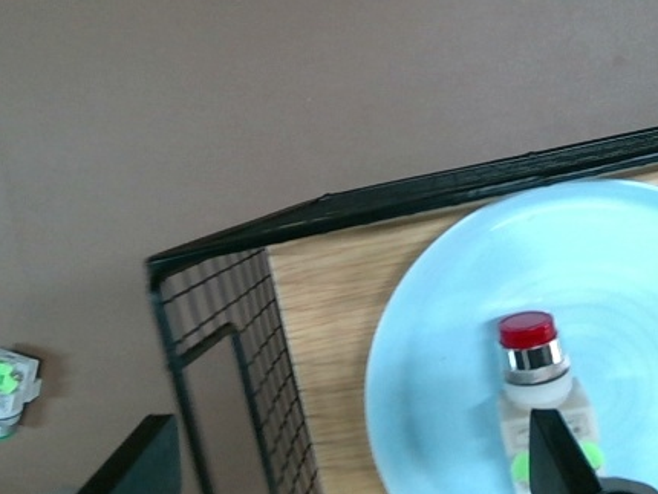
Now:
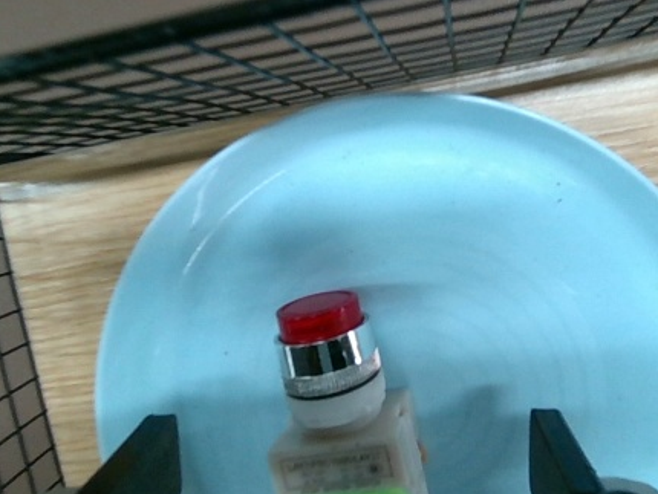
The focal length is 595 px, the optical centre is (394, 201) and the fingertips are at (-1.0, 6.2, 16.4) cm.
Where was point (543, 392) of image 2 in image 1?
out of view
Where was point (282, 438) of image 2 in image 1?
[510, 411]
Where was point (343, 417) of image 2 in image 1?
[547, 397]
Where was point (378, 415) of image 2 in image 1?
[568, 396]
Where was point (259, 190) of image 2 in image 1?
[471, 244]
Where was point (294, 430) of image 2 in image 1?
[517, 406]
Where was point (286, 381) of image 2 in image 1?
[508, 373]
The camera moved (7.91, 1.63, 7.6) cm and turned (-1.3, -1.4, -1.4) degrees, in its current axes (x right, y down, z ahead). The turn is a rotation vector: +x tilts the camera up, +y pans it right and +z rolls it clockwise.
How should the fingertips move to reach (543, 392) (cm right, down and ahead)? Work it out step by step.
In image 1: out of view, so can't triangulate
Depth ≈ 17.8 cm
Right of the camera = (x - centre x) × depth / focal length = (543 - 394) × 17.8 / 595 = 4.5 cm
Down from the camera = (y - centre y) × depth / focal length = (392 - 201) × 17.8 / 595 = 5.7 cm
From the fingertips = (right, down, depth) - fingertips = (4.5, 5.7, 17.8) - (-1.0, 6.2, 16.4) = (5.5, -0.5, 1.4) cm
Between the fingers? no
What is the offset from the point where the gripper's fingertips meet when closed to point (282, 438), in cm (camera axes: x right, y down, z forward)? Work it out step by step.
In image 1: (510, 411)
Lens distortion: small
Corrected for the turn = (510, 411) rotated by (1.3, 1.4, 1.4) degrees = (519, 400)
Shift in x = 519 - 282 = 237 px
Pixels from centre = 519 - 394 = 125 px
Depth = (focal length × move right - pixels from centre × move ahead) / shift = (595 × 7.91 - 125 × 7.6) / 237 = (4706.45 - 950) / 237 = 3756.45 / 237 = 15.8 cm
Right of the camera = (x - centre x) × depth / focal length = (282 - 394) × 15.8 / 595 = -3.0 cm
Down from the camera = (y - centre y) × depth / focal length = (438 - 201) × 15.8 / 595 = 6.3 cm
From the fingertips = (right, down, depth) - fingertips = (-3.0, 6.3, 15.8) - (-1.0, 6.2, 16.4) = (-2.0, 0.1, -0.6) cm
Between the fingers? yes
